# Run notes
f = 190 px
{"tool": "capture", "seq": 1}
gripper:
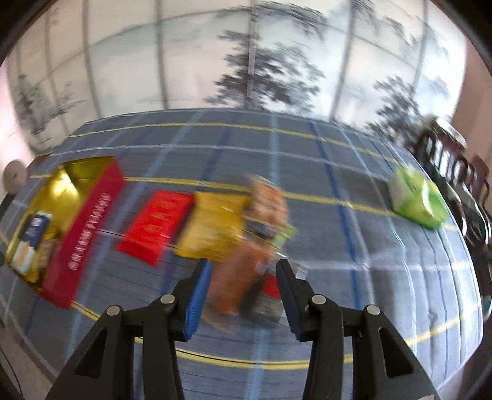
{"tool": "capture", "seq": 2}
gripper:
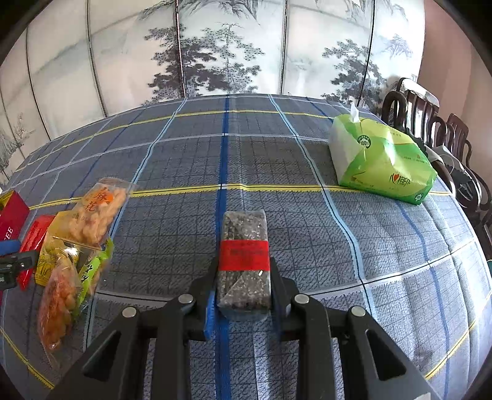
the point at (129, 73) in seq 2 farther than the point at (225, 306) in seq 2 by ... 52.7 cm
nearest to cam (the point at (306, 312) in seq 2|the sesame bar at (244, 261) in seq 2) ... The point at (306, 312) in seq 2
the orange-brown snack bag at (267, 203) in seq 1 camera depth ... 21.0 cm
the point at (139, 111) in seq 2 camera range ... 37.1 cm
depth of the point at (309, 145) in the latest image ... 24.2 cm
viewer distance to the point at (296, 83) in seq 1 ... 78.1 cm
